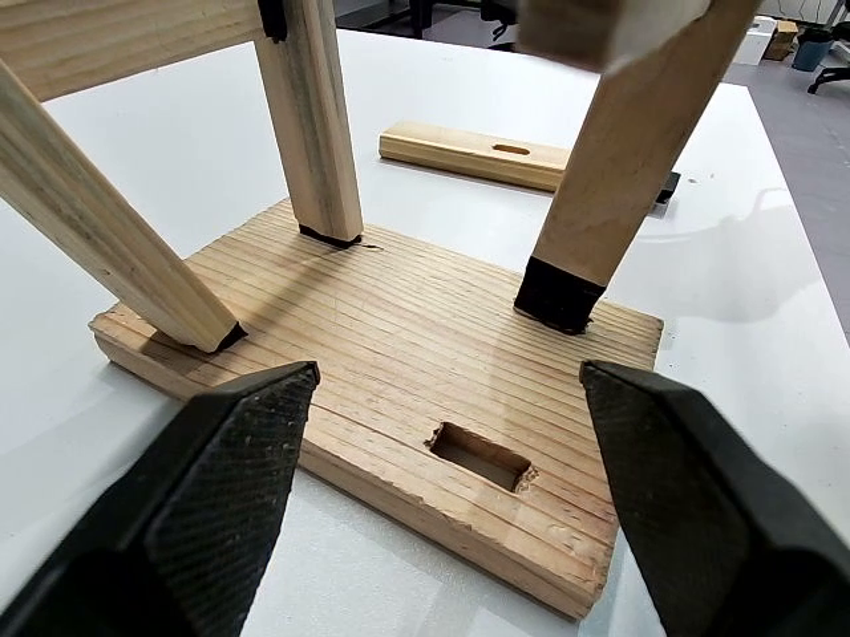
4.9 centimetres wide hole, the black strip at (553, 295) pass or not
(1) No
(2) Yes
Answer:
(2)
